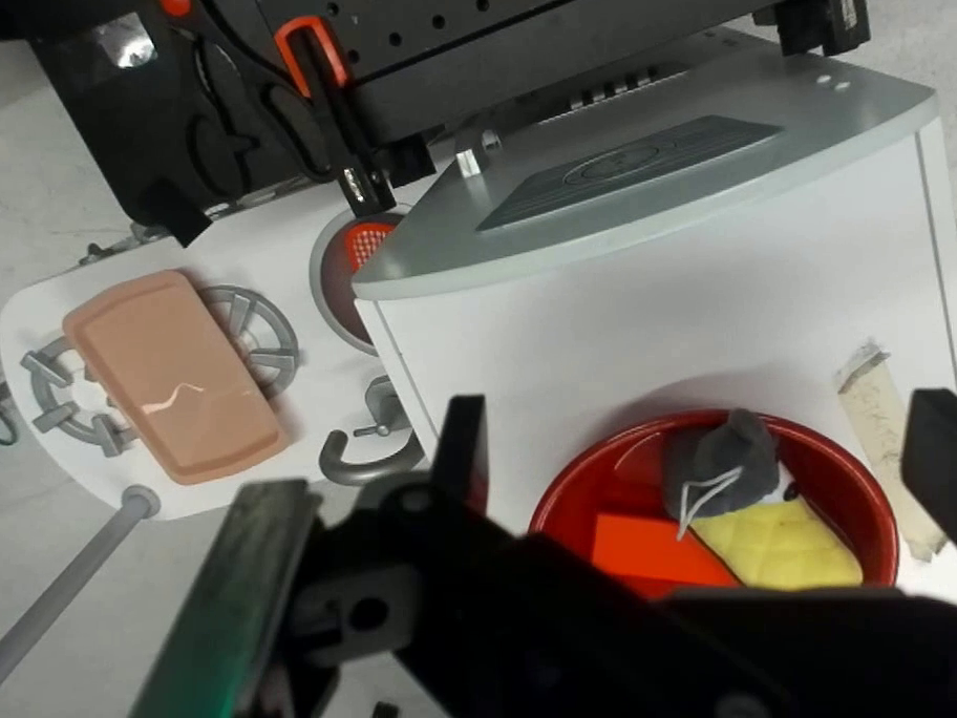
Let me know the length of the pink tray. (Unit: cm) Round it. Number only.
23
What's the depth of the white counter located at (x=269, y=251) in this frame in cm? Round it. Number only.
76
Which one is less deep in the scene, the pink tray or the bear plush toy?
bear plush toy
